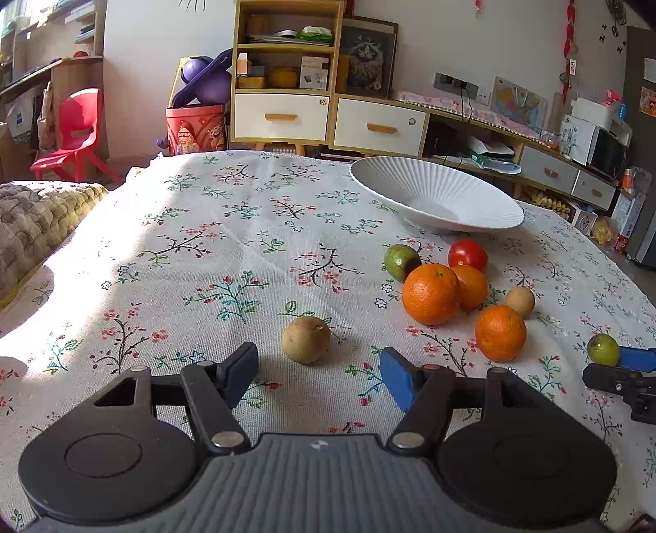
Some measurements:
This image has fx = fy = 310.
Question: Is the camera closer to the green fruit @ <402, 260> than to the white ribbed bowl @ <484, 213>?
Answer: Yes.

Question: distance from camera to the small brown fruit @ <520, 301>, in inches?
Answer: 7.7 in.

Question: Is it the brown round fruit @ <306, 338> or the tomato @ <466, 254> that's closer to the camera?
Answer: The brown round fruit.

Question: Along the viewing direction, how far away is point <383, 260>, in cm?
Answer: 24.8 cm.

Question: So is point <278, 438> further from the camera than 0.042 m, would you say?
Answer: Yes.

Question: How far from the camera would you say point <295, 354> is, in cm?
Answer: 15.1 cm.

